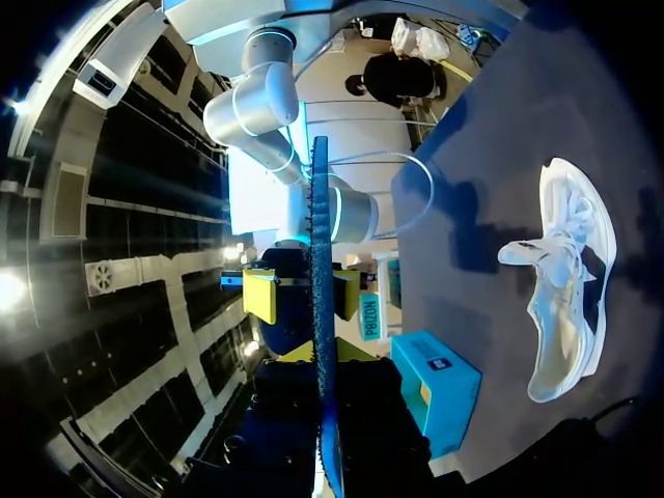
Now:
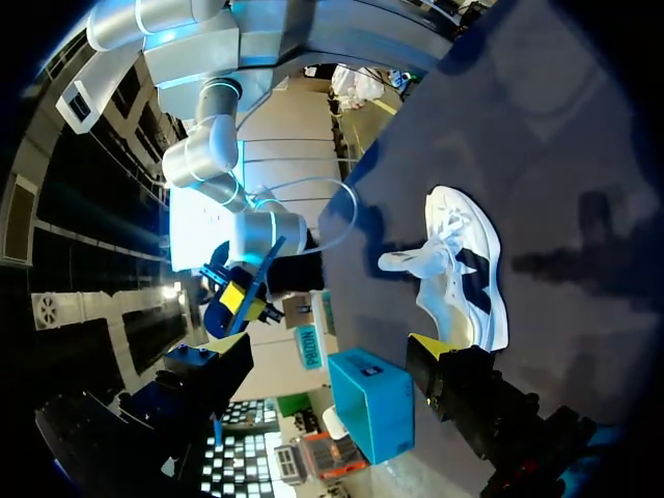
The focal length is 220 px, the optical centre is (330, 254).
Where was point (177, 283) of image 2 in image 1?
[240, 244]
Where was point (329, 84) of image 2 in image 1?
[389, 45]
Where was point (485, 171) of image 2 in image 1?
[603, 150]
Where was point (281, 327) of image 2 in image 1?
hidden
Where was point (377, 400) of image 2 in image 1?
[440, 401]
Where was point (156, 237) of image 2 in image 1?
[218, 200]
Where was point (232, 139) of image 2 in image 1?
[292, 89]
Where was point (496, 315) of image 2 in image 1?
[598, 337]
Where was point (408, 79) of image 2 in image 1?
[478, 37]
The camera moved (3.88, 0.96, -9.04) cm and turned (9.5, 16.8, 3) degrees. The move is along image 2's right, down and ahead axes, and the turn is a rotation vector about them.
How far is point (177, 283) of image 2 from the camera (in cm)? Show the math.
Match in image 1: (240, 244)
Lens distortion: too large to triangulate
Estimated depth ≈ 534.7 cm
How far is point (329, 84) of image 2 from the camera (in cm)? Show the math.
Match in image 1: (389, 45)
Lens distortion: too large to triangulate
Estimated depth ≈ 225.9 cm
